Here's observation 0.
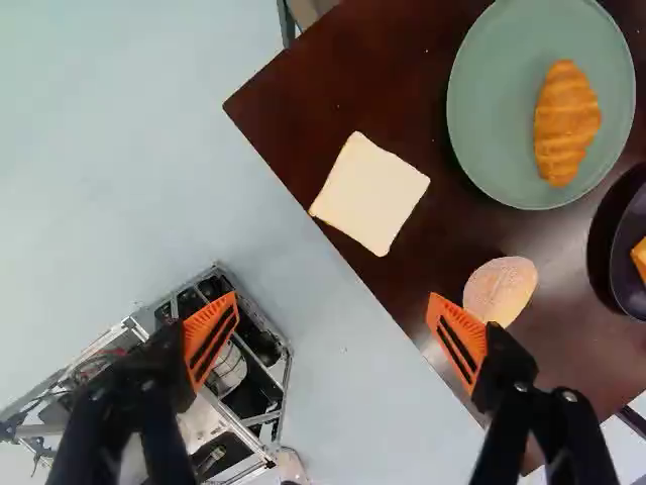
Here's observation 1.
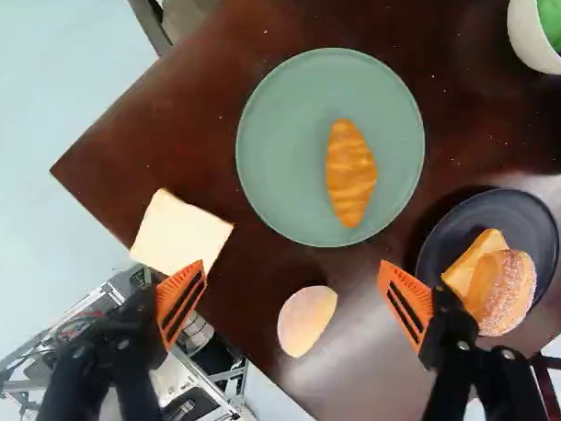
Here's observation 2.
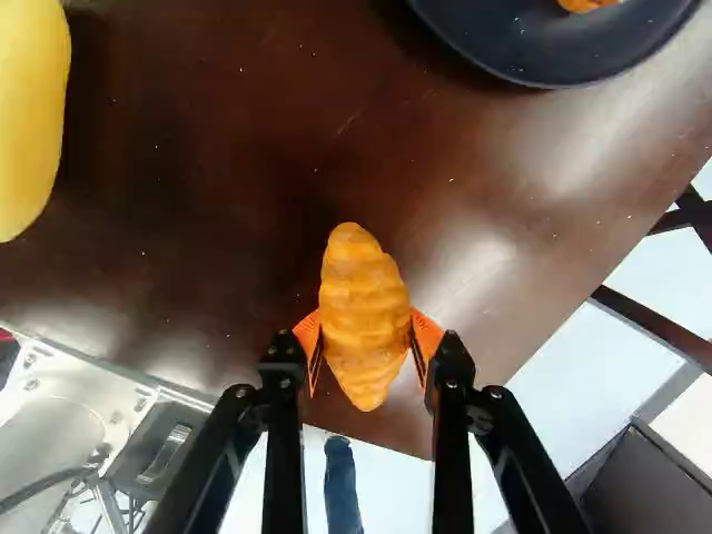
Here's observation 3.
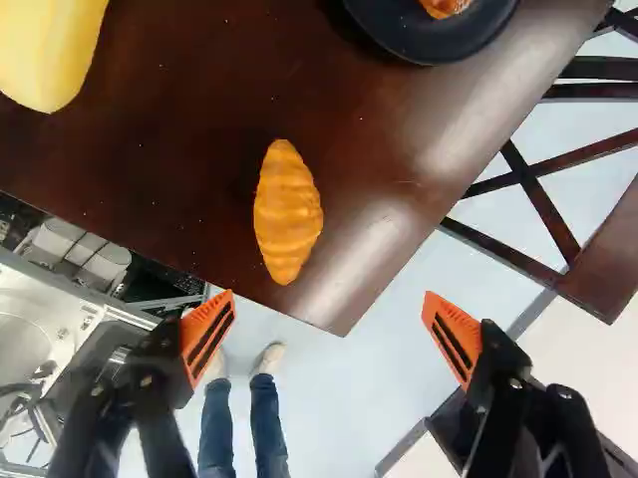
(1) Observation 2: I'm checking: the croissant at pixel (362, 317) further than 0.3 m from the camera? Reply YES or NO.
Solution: NO
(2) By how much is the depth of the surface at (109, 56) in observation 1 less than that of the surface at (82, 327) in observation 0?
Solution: 0.142 m
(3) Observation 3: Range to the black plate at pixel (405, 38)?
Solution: 0.218 m
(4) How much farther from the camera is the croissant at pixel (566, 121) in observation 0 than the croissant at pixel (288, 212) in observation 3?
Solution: 0.050 m
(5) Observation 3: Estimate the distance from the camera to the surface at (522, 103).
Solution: 0.299 m
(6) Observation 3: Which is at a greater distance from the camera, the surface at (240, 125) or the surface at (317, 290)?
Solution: the surface at (317, 290)
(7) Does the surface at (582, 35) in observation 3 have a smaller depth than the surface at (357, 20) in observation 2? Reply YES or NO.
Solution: NO
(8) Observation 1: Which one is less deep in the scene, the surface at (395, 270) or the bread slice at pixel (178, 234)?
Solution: the surface at (395, 270)
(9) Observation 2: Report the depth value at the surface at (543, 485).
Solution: 0.084 m
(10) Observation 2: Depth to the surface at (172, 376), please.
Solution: 0.194 m
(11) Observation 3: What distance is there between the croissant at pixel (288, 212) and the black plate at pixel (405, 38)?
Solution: 0.196 m
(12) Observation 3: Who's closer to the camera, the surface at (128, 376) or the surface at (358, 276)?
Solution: the surface at (128, 376)
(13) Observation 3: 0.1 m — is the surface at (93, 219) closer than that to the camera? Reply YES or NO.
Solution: NO
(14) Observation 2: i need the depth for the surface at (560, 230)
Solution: 0.206 m
